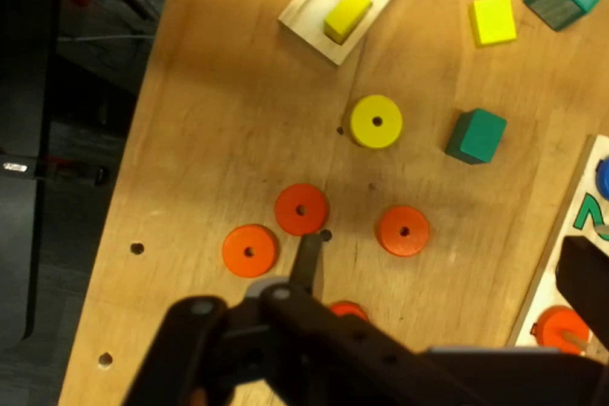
**Question:** Hey, how wide's the round orange block at (249, 250)? Measure in millimetres. Use a full sentence.
**Answer:** A grasp on the round orange block at (249, 250) requires a jaw opening of about 37 mm.

**Question:** How much distance separates the camera from the wooden board at (305, 14)? Measure in millimetres. Use a full sentence.
**Answer:** In this image, the depth of the wooden board at (305, 14) is roughly 308 mm.

**Question:** Could you work out the distance between the round orange block at (249, 250) and the wooden board at (305, 14)? Measure in millimetres. Use a full sentence.
**Answer:** As the crow flies, the round orange block at (249, 250) to the wooden board at (305, 14) is 168 mm.

**Question:** depth of the round orange block at (249, 250)
Measure in millimetres. Use a full sentence.
**Answer:** The distance from the camera to the round orange block at (249, 250) is 307 mm.

